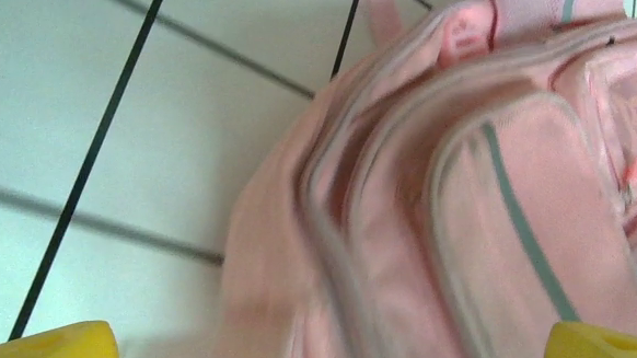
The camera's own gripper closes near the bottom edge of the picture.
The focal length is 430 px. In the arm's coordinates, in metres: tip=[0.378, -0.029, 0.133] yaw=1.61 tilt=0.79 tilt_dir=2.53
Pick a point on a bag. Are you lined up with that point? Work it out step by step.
Bag: pixel (470, 195)
Spot straight below the gripper: (188, 292)
Gap right in the image: about 0.107 m
Gap up in the image: about 0.044 m
Image right, in the arm's axes = (cos(yaw), sin(yaw)) = (cos(1.61), sin(1.61)) = (-0.039, 0.999)
Image up, in the arm's axes = (-sin(yaw), cos(yaw)) = (-0.999, -0.039)
Move = gap right * image right + gap up * image up = 0.107 * (-0.039, 0.999) + 0.044 * (-0.999, -0.039) = (-0.048, 0.105) m
Target = tip + move = (0.378, -0.029) + (-0.048, 0.105) = (0.330, 0.076) m
Distance to move = sqrt((-0.048)^2 + 0.105^2) = 0.115 m
Lined up (within 0.02 m)? 0.115 >= 0.02, so no
